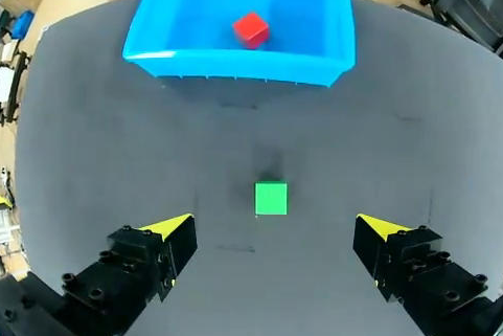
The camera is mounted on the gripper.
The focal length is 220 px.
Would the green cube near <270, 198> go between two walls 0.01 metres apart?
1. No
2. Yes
1
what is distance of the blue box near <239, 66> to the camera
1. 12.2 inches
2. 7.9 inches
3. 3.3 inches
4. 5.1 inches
2
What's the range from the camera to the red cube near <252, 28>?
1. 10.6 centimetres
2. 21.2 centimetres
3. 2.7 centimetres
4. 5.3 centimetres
2
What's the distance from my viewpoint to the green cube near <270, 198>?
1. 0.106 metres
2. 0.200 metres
2
